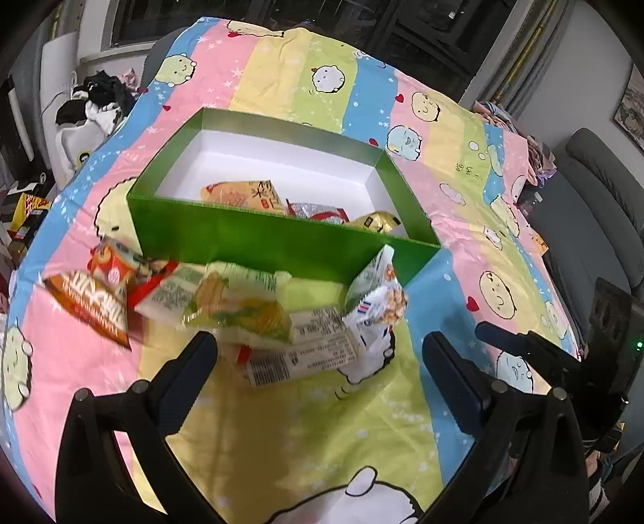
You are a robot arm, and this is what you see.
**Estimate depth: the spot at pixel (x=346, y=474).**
about 12.8 centimetres

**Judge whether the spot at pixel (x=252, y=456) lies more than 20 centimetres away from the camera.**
no

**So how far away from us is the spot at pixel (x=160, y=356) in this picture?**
about 14.5 centimetres

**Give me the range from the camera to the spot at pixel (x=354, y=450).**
about 14.4 centimetres

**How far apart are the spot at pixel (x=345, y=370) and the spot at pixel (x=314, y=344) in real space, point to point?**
about 3.7 centimetres

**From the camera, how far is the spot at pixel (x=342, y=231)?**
about 18.5 centimetres

